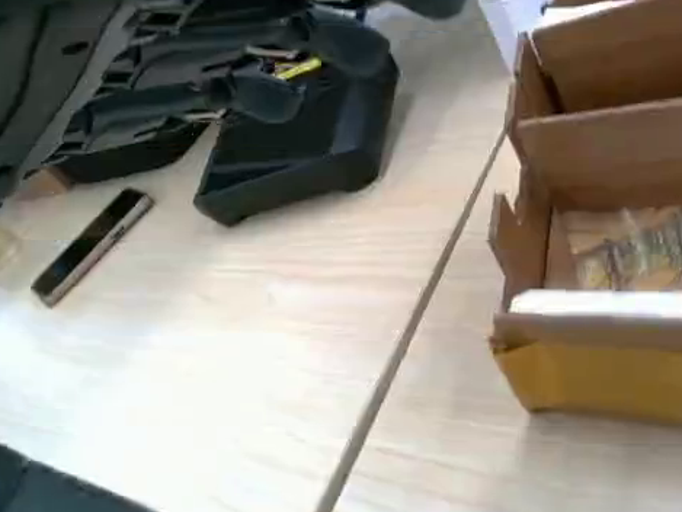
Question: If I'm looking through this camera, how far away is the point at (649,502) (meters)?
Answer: 0.223 m

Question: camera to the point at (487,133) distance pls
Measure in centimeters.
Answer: 47.4 cm

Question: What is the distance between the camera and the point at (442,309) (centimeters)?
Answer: 35.8 cm

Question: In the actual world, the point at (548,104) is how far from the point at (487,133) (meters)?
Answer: 0.192 m

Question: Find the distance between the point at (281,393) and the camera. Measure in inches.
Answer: 14.9 in

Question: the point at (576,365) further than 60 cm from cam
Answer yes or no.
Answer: No

